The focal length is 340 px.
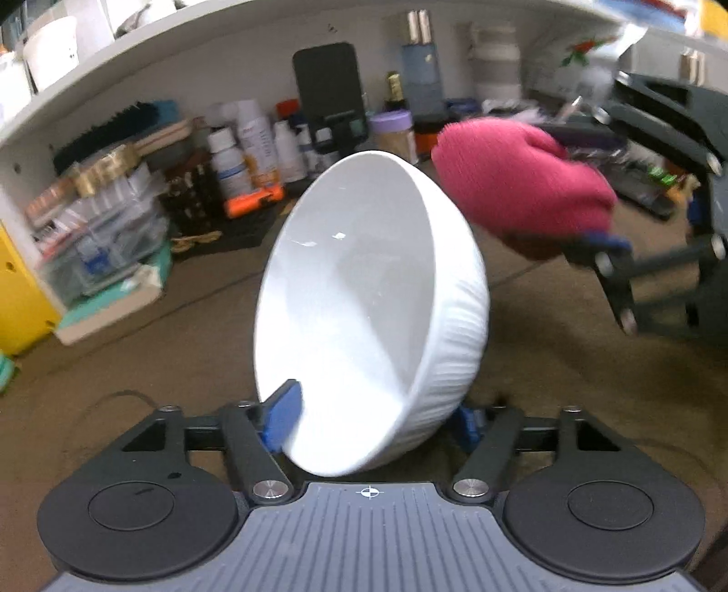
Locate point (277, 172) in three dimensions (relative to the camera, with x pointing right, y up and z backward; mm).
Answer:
(-116, 167, -383)

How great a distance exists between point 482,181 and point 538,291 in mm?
111

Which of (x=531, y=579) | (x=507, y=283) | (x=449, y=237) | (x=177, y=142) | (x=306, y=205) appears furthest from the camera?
(x=177, y=142)

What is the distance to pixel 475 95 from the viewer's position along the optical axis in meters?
0.47

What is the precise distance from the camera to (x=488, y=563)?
3.8 cm

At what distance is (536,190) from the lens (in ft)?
0.40

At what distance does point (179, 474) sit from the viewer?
0.188 ft

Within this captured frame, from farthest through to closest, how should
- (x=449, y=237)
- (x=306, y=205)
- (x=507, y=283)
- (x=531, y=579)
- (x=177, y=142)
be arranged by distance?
(x=177, y=142)
(x=507, y=283)
(x=306, y=205)
(x=449, y=237)
(x=531, y=579)

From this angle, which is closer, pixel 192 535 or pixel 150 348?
pixel 192 535

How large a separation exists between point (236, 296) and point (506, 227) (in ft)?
0.68

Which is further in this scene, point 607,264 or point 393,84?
point 393,84

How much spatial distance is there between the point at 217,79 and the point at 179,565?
0.49 meters

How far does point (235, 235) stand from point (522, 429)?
30.8cm

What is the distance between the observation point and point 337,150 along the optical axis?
1.110ft

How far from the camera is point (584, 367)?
6.34 inches

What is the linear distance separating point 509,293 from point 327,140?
0.802 ft

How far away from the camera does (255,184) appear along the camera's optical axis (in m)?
0.39

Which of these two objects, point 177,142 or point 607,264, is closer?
point 607,264

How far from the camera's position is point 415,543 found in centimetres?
4.4

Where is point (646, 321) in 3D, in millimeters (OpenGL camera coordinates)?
(129, -6, -120)

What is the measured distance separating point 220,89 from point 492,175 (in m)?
0.41

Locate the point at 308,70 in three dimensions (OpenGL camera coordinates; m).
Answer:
(-0.063, 0.236, -0.273)

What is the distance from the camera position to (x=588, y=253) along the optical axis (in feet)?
0.44
